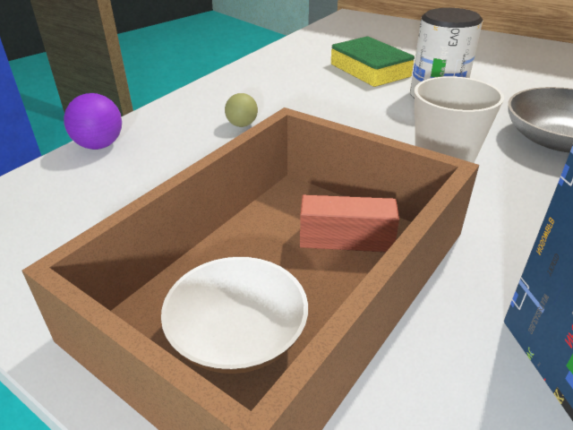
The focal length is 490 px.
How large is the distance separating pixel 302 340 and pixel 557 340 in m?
0.166

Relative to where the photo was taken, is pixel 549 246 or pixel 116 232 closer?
pixel 549 246

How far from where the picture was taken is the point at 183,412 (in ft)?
0.867

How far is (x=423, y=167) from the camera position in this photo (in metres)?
0.438

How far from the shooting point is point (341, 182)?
1.649 ft

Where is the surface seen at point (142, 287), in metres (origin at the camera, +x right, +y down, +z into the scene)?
(-0.121, 0.060, 0.408)

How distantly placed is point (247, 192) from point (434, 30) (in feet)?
1.090

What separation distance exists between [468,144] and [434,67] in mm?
183

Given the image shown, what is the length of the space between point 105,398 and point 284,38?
750 millimetres

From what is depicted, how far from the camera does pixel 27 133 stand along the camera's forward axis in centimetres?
190.7

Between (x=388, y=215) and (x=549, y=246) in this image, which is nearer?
(x=549, y=246)

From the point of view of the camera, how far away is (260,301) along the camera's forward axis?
38.6 centimetres

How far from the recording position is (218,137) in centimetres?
61.9

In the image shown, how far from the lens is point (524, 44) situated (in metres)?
0.868

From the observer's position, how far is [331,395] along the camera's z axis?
303mm

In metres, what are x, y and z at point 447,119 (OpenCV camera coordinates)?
(0.156, -0.093, 0.492)

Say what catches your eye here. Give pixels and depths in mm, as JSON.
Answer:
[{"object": "sponge", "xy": [372, 61], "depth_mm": 729}, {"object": "block", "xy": [348, 223], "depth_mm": 425}, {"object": "ball", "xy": [92, 121], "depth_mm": 554}]
